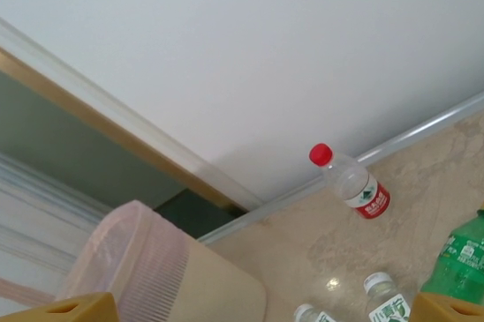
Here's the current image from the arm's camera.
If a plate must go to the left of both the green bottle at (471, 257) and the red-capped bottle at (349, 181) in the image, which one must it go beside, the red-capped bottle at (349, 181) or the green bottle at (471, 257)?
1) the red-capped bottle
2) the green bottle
1)
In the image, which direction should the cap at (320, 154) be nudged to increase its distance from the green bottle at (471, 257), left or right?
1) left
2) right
1)
